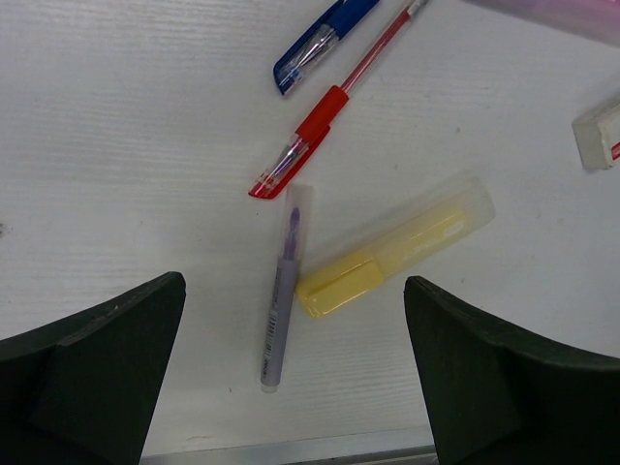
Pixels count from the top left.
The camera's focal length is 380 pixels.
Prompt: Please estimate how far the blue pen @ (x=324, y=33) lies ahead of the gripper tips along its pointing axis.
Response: Roughly 9.7 cm

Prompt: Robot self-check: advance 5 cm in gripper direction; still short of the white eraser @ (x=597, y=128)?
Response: Yes

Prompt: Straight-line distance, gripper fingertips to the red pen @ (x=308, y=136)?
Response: Roughly 7.2 cm

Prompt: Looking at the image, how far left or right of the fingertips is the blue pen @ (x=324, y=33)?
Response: Right by 1.3 cm

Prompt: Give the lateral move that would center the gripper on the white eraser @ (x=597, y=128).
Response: Right by 16.2 cm

